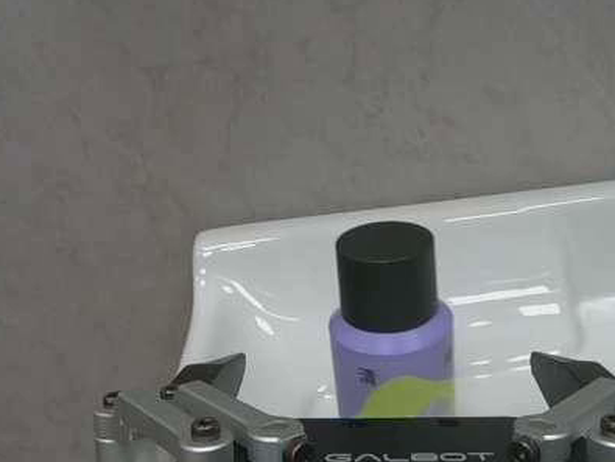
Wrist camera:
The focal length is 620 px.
Okay, the grey wall at x=324, y=30 versus the purple bottle at x=390, y=333: which one's closer to the camera? Tell me briefly.
That's the purple bottle.

Please report the distance between the lens and point x=229, y=137. Tell me briefly.
Depth: 14.1 in.

From this vantage point, how far off is point x=77, y=377? Tell me briefly.
Roughly 16.7 in from the viewpoint.

